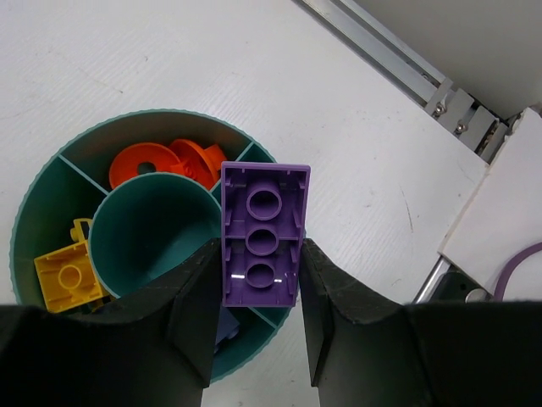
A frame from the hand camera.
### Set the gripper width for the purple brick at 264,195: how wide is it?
3.2 centimetres

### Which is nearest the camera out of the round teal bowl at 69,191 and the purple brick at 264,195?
the purple brick

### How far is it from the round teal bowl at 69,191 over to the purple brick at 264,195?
13.0 centimetres

